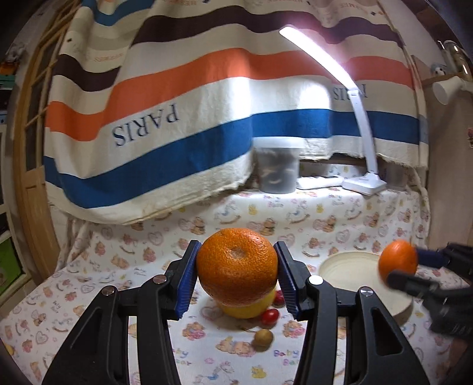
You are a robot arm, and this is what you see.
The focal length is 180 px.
Measured from the camera, what are the coordinates of the white desk lamp along x forward, y left, z up? Please use inches. (13.5, -11.7, 1.5)
